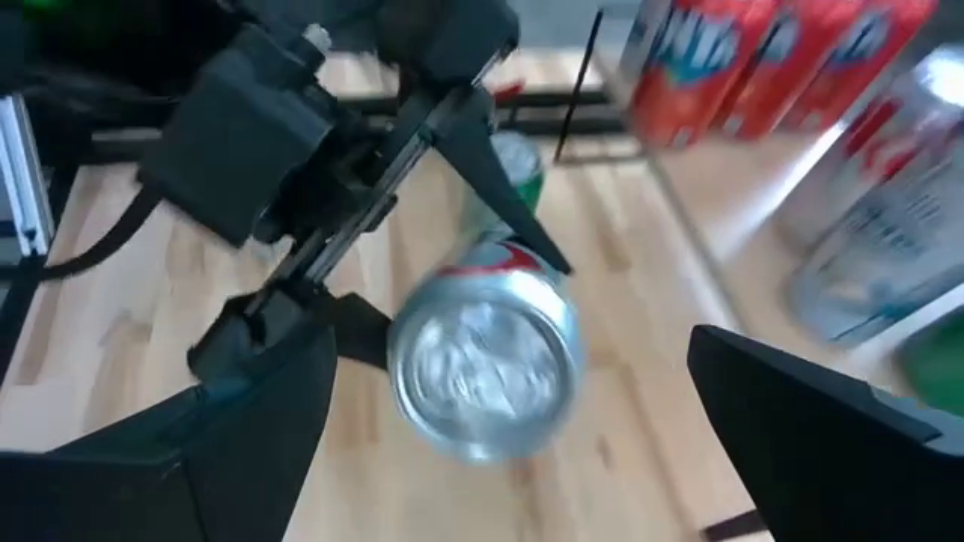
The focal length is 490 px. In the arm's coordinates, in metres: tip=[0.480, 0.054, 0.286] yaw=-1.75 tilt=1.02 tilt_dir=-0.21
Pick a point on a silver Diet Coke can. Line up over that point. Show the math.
Silver Diet Coke can: at (487, 359)
Going straight down, the gripper lands at: (499, 447)
Offset right in the image ≈ -0.006 m
Offset up in the image ≈ 0.022 m
Image right, in the arm's axes = (cos(yaw), sin(yaw)) = (cos(-1.75), sin(-1.75)) = (-0.178, -0.984)
Image up, in the arm's axes = (-sin(yaw), cos(yaw)) = (0.984, -0.178)
Move = offset right × image right + offset up × image up = -0.006 × (-0.178, -0.984) + 0.022 × (0.984, -0.178) = (0.023, 0.002) m
Target = tip + move = (0.480, 0.054) + (0.023, 0.002) = (0.503, 0.056) m
Length of the move = √(0.023² + 0.002²) = 0.023 m
Lined up already (within 0.02 m)? 0.023 ≥ 0.02, so no
